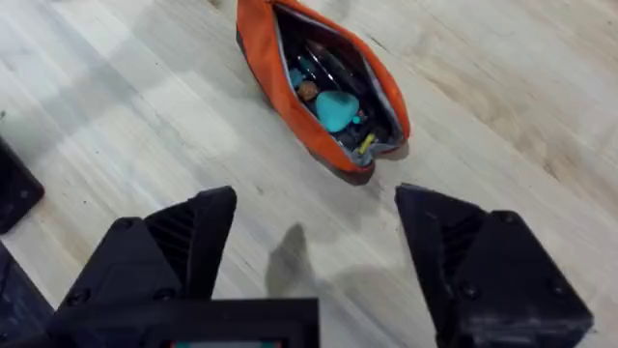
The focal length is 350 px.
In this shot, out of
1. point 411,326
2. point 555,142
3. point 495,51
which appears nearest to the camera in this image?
point 411,326

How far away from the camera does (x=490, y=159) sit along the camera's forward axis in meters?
0.36

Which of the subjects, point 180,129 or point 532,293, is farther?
point 180,129

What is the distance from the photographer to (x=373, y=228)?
35.8 cm

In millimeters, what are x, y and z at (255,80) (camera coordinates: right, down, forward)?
(-66, -101, 403)

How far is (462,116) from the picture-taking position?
0.37 meters

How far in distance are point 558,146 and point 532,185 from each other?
0.162 feet

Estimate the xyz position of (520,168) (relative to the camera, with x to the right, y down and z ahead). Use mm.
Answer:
(210, 0, 356)

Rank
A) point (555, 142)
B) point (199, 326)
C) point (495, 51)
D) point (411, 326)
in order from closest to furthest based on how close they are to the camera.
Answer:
point (199, 326) < point (411, 326) < point (555, 142) < point (495, 51)

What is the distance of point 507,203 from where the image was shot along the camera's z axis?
35.1 centimetres

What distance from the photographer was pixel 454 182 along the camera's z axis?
0.36 m

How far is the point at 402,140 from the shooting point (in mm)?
319

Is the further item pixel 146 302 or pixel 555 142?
pixel 555 142

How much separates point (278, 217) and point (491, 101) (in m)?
0.26

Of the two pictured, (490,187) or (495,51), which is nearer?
(490,187)

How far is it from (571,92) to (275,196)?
12.89 inches

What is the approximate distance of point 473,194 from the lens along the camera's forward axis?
1.164ft

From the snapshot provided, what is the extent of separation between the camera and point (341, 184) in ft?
1.21

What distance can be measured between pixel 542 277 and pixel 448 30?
0.36 m

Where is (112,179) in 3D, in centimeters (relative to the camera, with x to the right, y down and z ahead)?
(-22.5, 1.2, 39.5)

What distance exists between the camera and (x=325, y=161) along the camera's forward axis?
37.7cm

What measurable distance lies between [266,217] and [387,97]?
0.17 m
